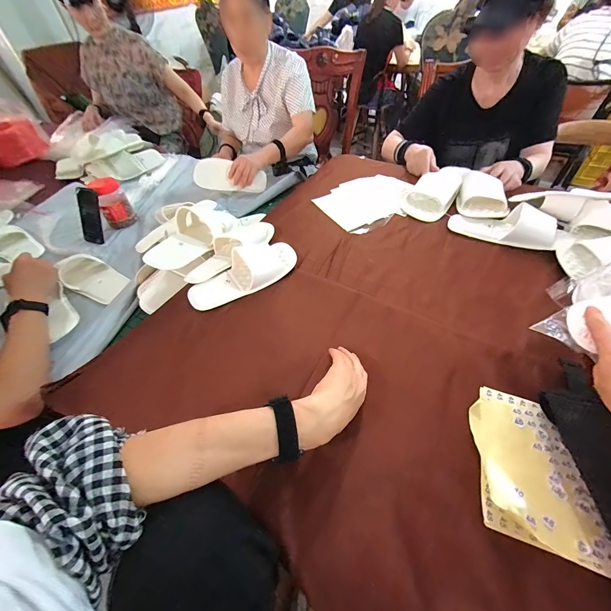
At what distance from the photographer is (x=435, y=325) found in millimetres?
480

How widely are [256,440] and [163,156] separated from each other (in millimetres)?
1386

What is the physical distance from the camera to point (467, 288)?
0.533m

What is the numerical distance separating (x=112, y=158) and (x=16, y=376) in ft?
3.019

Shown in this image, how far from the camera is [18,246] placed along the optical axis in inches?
33.42

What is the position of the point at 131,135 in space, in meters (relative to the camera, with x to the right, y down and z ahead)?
(-0.720, -0.703, 1.173)

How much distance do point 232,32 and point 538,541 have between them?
1363 mm

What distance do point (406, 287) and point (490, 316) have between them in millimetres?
147

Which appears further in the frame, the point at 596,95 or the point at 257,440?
the point at 596,95

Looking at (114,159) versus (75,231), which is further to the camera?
(114,159)

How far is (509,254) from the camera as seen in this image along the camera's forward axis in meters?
0.585

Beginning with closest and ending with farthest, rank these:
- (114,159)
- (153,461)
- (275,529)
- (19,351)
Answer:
1. (153,461)
2. (275,529)
3. (19,351)
4. (114,159)

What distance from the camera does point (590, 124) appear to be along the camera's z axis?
1.040m

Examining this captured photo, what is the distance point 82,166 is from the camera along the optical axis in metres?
1.148

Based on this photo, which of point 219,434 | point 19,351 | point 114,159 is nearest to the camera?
point 219,434

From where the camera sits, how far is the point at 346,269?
0.595 m

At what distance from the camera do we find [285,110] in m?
1.070

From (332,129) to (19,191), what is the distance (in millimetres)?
1419

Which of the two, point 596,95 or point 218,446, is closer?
point 218,446

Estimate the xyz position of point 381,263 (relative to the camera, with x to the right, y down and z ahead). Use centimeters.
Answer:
(16.0, -8.8, 59.5)

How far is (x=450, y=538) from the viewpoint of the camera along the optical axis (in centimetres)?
29.8

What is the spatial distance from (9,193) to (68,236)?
57.6 centimetres

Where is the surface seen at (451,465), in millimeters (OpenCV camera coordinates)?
(177, 195, 345)
